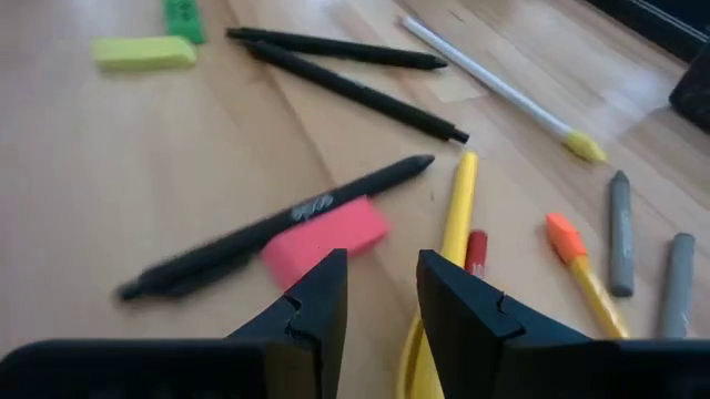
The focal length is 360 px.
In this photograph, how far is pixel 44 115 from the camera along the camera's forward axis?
0.533 feet

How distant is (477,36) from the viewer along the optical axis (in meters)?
0.295

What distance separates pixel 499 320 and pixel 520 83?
24.0cm

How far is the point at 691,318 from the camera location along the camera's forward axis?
15.7cm

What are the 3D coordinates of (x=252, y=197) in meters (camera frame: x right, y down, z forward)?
(-0.043, -0.002, 0.155)

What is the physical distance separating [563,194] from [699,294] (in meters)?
0.072

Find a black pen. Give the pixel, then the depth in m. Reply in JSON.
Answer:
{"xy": [277, 226], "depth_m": 0.139}

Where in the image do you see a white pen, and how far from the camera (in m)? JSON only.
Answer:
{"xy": [487, 77], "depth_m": 0.245}

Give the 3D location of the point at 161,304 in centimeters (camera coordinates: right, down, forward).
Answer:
(-6.5, 3.4, 12.1)

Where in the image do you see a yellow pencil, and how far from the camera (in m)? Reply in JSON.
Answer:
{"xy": [457, 211], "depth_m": 0.163}

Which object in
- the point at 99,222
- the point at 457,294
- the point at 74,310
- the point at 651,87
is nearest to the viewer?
the point at 457,294

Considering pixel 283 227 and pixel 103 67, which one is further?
pixel 103 67

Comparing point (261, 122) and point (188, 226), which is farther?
point (261, 122)

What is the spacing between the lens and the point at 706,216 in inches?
8.00

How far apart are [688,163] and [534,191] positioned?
133mm

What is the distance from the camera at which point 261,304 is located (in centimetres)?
12.7

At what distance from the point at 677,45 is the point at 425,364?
1.369ft

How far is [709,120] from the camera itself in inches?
10.10

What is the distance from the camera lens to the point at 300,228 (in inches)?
5.57

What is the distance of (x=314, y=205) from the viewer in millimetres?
148

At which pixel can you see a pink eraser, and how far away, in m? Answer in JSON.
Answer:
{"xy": [327, 239], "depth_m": 0.141}
